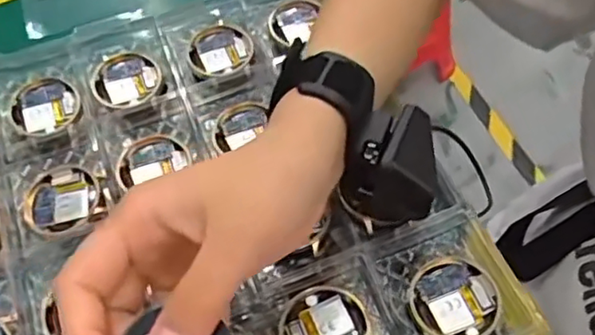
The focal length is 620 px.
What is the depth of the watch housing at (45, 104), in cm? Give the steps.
Endpoints: (10, 107), (80, 107)
Real size ≈ 4.5 cm
Size in pixels = 80 − 10 = 70 px
Depth = focal length × real size ÷ size in pixels = 620 × 4.5 ÷ 70 = 39.9 cm
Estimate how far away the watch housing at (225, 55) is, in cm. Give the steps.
Endpoints: (188, 52), (254, 52)
Real size ≈ 4.3 cm
Size in pixels = 254 − 188 = 66 px
Depth = focal length × real size ÷ size in pixels = 620 × 4.3 ÷ 66 = 40.4 cm
